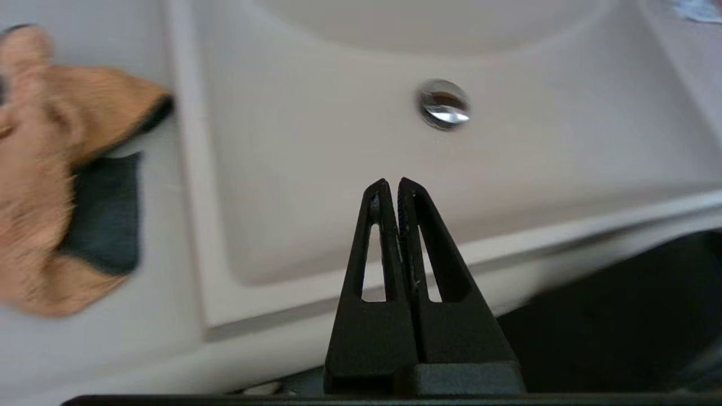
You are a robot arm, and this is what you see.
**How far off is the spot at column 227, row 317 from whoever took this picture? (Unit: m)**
about 0.200m

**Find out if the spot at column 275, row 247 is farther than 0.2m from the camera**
yes

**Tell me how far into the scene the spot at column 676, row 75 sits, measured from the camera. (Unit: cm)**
about 49.5cm

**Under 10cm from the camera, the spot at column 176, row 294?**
no

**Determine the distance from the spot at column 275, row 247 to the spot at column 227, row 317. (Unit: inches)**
about 3.6in

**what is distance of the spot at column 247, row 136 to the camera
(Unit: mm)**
about 324mm

